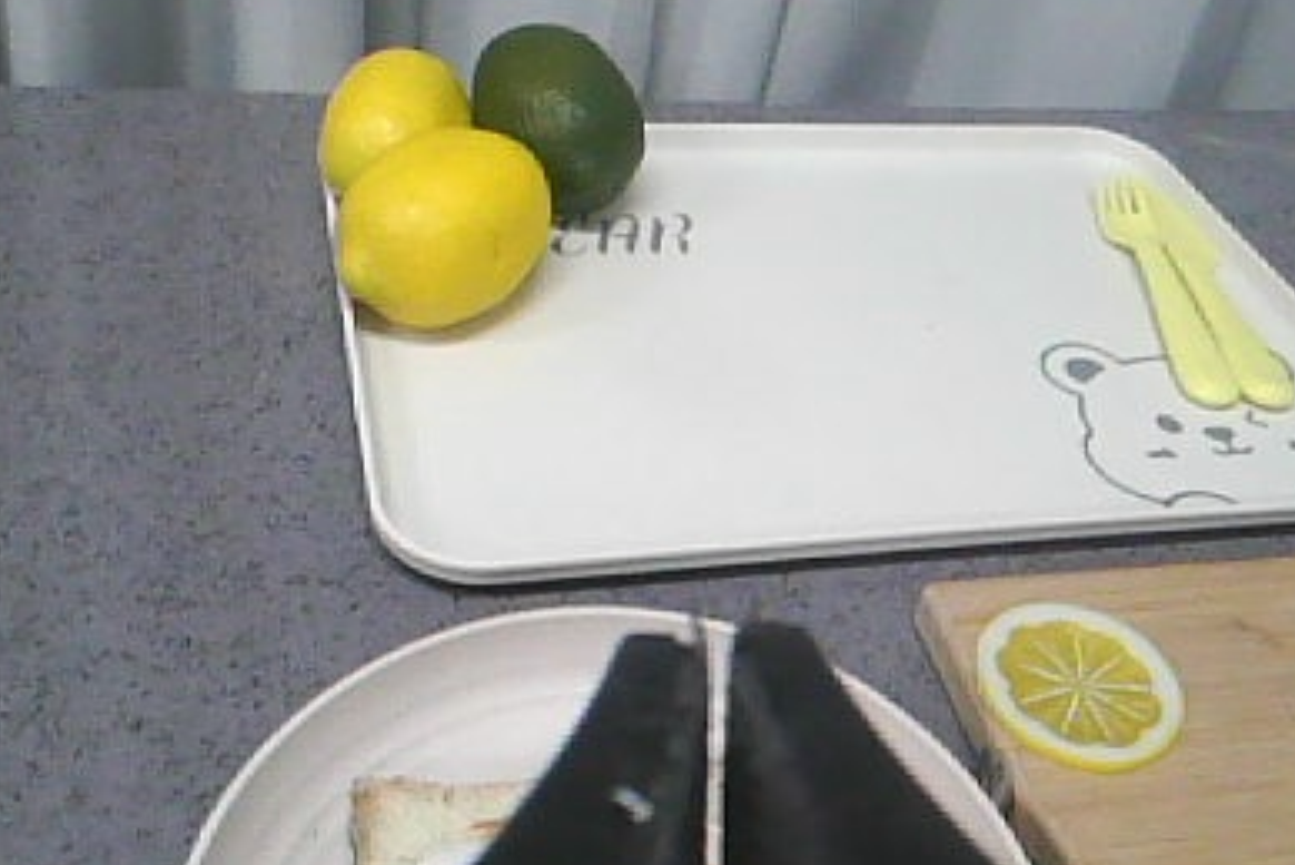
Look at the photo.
From the image, the width of the lemon slice located at 1076,679 is estimated at 2.3 inches.
The distance from the camera to the round white plate located at 475,703 is 16.9 inches.
